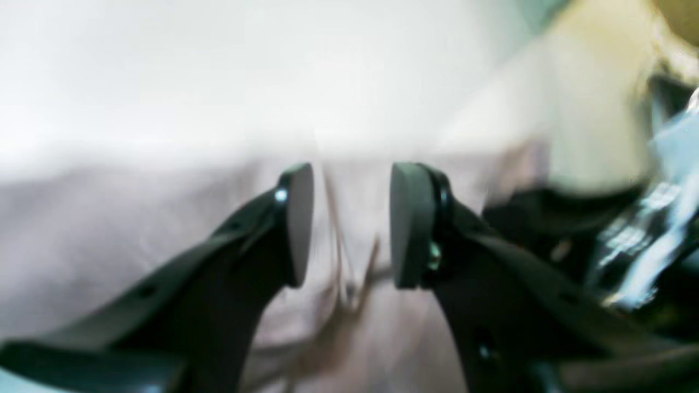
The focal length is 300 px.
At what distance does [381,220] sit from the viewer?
20.4 centimetres

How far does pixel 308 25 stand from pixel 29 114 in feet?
0.627

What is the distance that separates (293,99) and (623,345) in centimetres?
21.4

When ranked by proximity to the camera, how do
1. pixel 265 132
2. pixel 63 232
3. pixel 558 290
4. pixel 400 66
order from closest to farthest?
pixel 558 290 < pixel 63 232 < pixel 265 132 < pixel 400 66

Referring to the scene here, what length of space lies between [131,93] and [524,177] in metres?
0.316

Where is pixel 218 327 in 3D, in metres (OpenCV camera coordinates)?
(-0.031, 0.029, 0.067)

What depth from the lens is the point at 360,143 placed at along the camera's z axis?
0.224 m

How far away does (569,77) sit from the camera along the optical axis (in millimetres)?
408

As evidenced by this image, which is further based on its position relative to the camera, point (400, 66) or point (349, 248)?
point (400, 66)

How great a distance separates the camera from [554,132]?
0.339m

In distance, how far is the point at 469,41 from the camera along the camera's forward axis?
13.33 inches

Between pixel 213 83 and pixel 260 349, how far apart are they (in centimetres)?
16.7

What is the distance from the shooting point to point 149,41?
18.9 centimetres

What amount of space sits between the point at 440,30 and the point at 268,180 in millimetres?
265

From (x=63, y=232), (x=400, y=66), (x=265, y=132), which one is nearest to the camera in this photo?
(x=63, y=232)

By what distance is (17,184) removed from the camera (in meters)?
0.139

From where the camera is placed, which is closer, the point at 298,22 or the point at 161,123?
the point at 161,123

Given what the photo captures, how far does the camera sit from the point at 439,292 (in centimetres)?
9.4

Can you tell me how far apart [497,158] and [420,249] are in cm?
22.9

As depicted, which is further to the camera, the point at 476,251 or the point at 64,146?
the point at 64,146

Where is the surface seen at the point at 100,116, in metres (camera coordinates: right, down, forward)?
(-0.143, -0.047, 0.164)

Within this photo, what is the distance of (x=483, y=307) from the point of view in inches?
2.88

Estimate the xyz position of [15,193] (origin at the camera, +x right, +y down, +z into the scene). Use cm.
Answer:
(-16.1, -0.3, 13.7)
